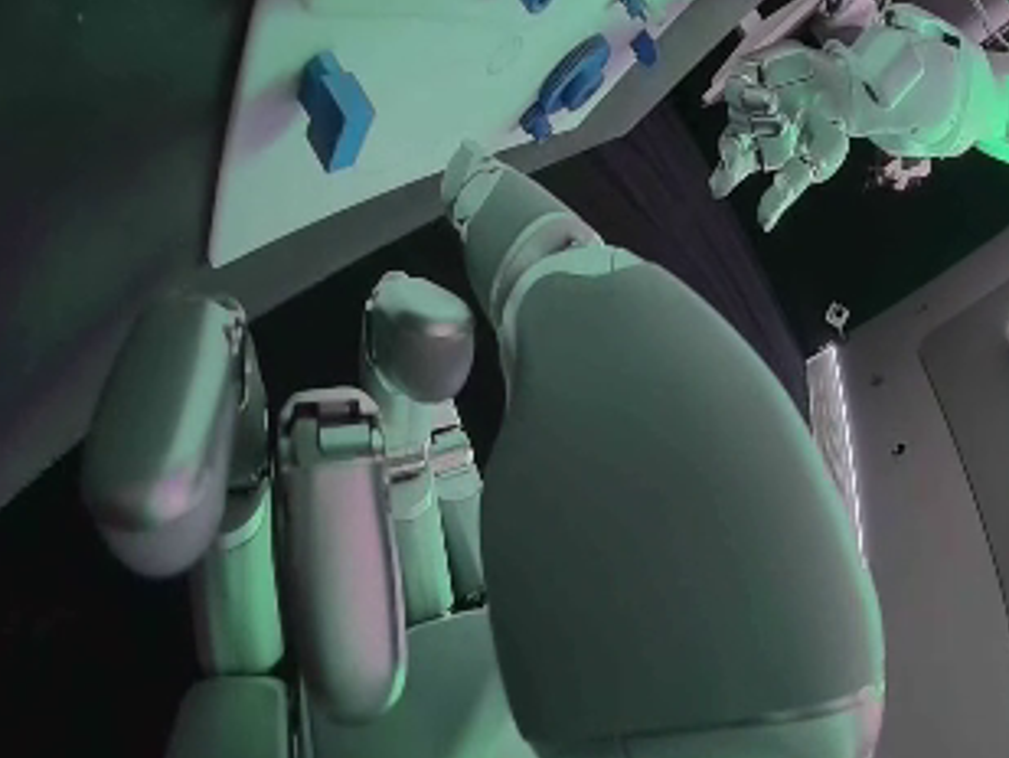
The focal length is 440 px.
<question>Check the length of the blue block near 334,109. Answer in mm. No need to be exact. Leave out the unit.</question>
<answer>29</answer>
